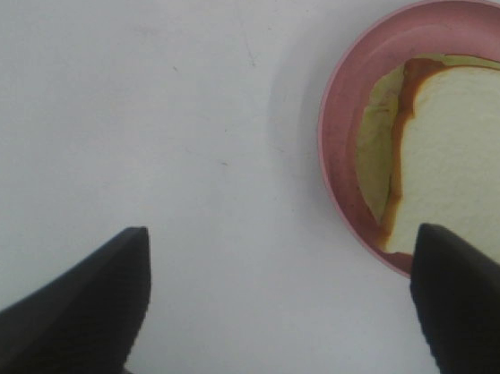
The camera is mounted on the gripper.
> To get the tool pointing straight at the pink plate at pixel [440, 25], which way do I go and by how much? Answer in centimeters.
right 12.6 cm; up 3.3 cm
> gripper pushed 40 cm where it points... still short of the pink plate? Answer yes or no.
no
